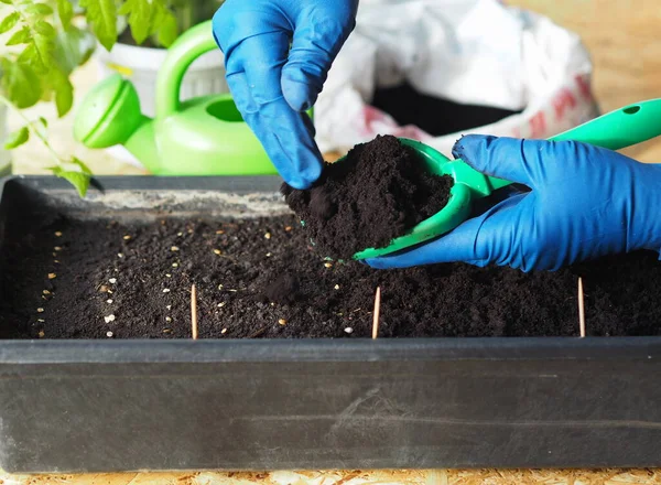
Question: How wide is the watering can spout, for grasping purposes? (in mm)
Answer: Roughly 70 millimetres

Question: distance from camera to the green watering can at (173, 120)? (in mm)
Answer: Roughly 1201 millimetres

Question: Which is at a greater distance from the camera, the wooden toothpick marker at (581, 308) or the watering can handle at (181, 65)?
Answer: The watering can handle

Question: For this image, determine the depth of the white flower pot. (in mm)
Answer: Roughly 1359 millimetres

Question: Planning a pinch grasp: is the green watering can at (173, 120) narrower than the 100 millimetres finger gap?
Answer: No

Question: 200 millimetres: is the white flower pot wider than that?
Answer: No

